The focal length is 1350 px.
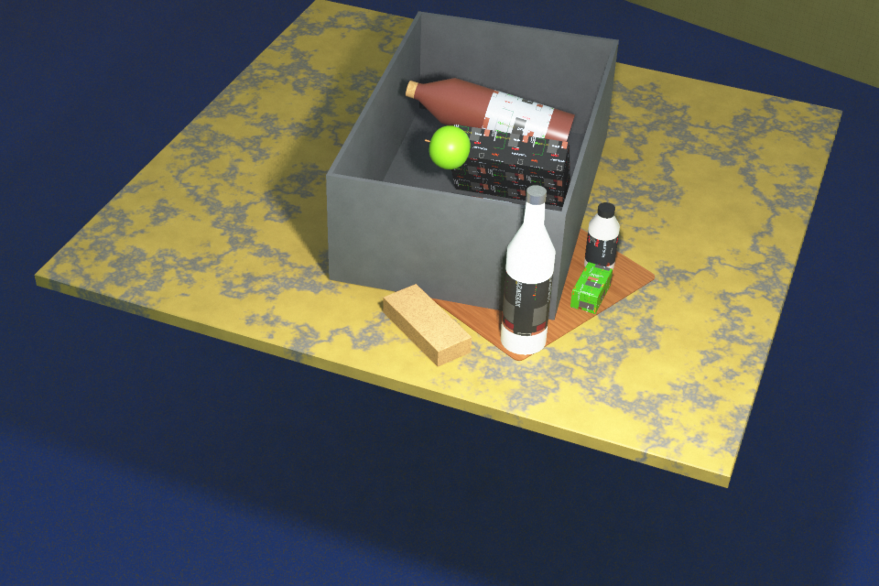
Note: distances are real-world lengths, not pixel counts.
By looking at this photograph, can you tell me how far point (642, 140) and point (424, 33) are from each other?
0.491 metres

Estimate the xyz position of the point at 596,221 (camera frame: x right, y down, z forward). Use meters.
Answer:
(0.273, -0.125, 2.348)

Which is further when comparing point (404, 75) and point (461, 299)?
point (404, 75)

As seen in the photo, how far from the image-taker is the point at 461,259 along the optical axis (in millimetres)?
2265

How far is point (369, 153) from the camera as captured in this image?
245.5 cm

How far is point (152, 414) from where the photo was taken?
327.8cm

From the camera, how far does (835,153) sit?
4270mm

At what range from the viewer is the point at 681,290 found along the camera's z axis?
7.782ft

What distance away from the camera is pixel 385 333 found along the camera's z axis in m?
2.260

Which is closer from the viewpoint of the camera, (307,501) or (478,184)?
(478,184)

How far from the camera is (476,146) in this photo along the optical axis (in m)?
2.434

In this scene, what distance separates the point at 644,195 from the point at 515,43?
1.293 ft

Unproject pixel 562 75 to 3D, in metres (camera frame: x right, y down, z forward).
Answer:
(0.244, -0.431, 2.679)

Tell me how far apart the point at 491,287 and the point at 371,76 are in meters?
0.812

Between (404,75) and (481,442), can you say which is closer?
(404,75)

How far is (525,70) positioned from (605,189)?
0.298m

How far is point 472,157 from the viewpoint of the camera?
2428mm
